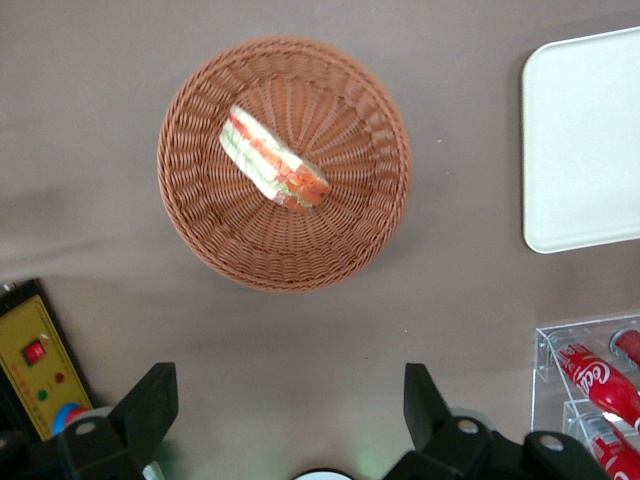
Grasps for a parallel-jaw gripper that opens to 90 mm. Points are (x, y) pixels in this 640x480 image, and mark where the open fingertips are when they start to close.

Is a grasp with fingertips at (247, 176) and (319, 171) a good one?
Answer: No

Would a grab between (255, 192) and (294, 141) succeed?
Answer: Yes

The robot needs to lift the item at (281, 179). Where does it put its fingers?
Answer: [[248, 195], [294, 134]]

